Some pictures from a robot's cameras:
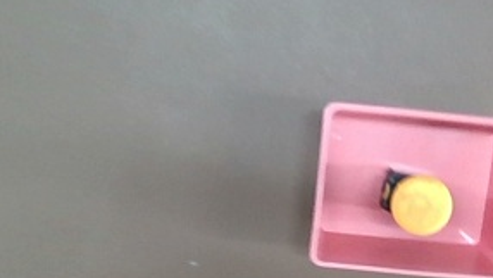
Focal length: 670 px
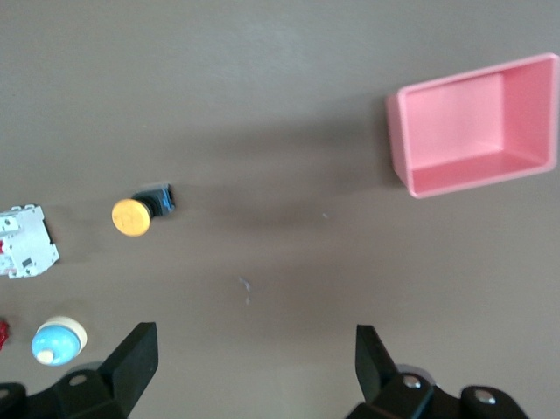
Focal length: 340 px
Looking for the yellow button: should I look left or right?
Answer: Left.
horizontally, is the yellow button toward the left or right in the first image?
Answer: Right.
